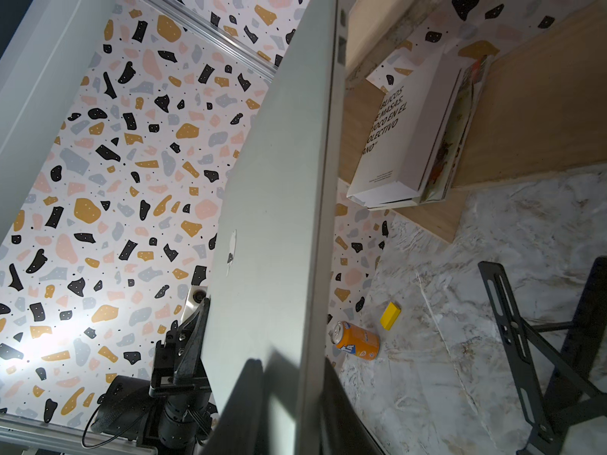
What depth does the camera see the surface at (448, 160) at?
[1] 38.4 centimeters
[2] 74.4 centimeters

[1]

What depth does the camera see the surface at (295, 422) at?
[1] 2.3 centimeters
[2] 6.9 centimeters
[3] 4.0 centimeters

[2]

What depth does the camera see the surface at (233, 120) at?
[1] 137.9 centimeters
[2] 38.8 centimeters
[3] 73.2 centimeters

[3]

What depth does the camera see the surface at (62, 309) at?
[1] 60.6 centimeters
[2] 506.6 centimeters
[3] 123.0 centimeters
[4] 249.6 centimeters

[1]

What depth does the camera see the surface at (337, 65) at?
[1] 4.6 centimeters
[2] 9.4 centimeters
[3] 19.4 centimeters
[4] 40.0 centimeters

[2]

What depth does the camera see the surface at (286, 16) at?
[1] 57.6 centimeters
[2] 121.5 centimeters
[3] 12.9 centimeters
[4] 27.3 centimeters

[1]

